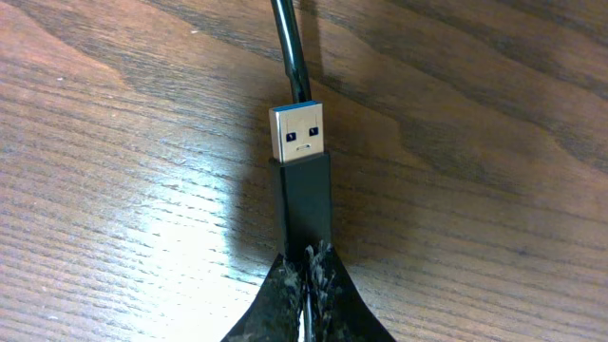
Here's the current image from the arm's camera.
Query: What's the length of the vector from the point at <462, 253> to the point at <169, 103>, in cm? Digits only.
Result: 9.9
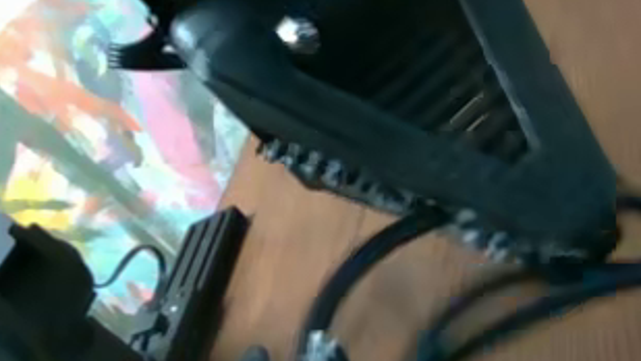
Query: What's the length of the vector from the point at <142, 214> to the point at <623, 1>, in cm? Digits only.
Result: 94.8
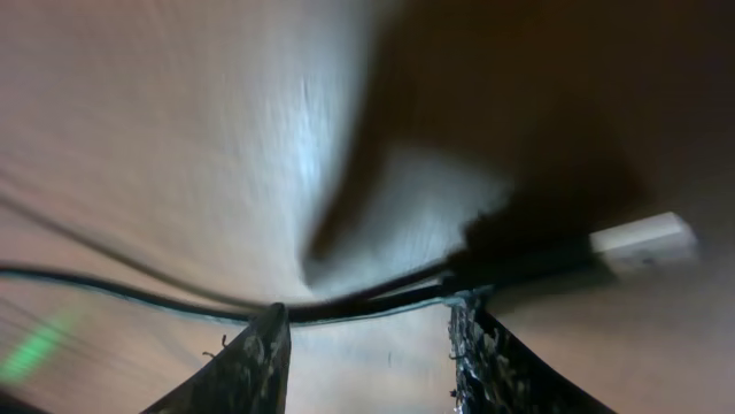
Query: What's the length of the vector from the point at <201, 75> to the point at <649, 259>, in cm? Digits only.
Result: 9.9
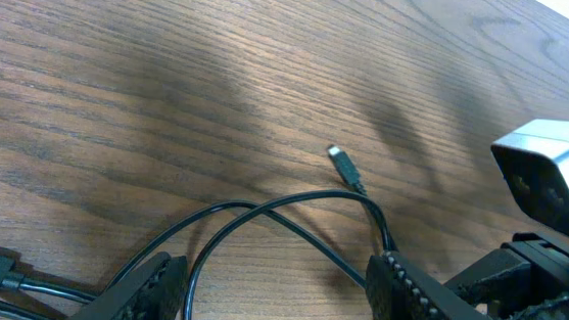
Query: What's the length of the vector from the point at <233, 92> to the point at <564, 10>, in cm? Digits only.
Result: 56.7
